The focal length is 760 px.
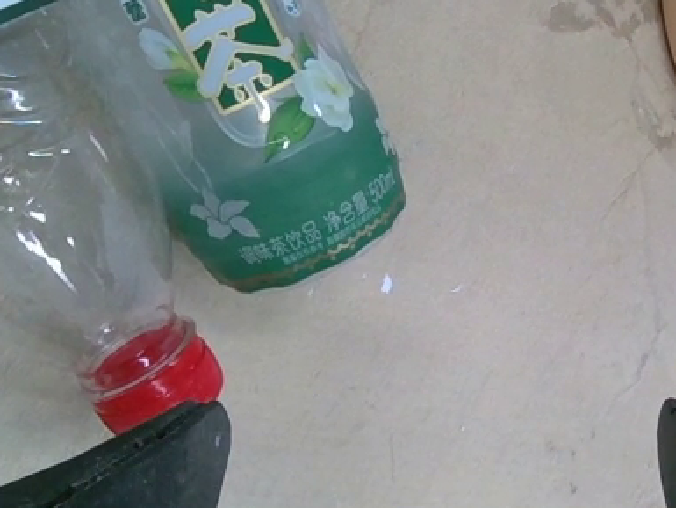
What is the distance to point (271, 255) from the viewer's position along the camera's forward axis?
20.2cm

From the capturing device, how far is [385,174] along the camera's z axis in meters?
0.209

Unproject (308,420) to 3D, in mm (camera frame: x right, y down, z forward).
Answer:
(-10, 60, 278)

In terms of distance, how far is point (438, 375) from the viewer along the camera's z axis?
0.311 meters

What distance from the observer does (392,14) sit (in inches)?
11.13

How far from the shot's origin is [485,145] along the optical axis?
314 millimetres

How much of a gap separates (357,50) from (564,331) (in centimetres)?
17.0

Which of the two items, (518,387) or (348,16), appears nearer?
(348,16)

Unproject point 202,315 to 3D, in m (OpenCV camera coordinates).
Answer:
(-0.042, 0.020, 0.252)

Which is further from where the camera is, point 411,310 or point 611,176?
point 611,176

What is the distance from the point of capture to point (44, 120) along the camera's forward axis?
0.175m

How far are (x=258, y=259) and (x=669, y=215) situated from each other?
28.3 centimetres

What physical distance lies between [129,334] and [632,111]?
281mm

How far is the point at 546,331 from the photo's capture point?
0.348 m

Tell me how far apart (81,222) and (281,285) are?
5.2cm

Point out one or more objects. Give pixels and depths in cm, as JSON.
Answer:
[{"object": "green tea bottle", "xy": [250, 71], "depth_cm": 18.8}]

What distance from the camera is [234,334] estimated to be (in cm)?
25.9

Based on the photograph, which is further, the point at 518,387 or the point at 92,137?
the point at 518,387
